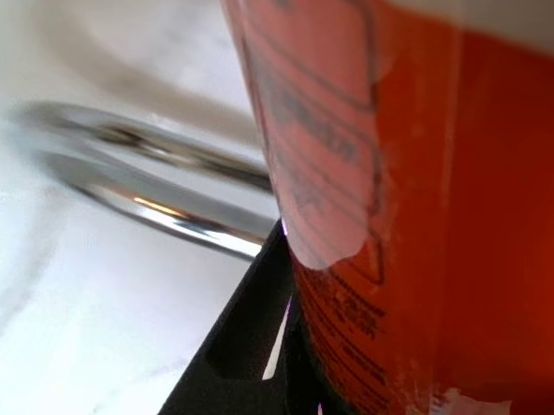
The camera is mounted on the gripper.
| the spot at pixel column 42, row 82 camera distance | 0.434 meters. |
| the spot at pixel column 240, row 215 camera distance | 0.312 meters. |
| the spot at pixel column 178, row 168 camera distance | 0.339 meters. |
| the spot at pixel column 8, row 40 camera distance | 0.421 meters. |
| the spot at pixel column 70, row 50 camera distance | 0.433 meters. |
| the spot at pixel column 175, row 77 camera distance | 0.444 meters. |
